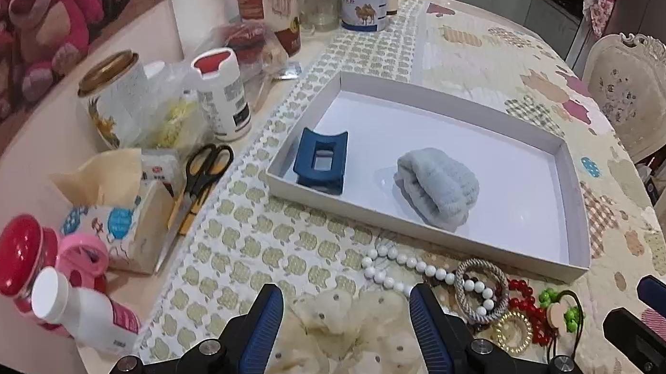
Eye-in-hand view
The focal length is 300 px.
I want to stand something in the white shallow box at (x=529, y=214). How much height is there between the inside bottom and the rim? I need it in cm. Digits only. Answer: 3
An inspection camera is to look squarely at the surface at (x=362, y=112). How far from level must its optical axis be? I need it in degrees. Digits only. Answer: 89
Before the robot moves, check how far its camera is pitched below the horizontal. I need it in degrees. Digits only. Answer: 51
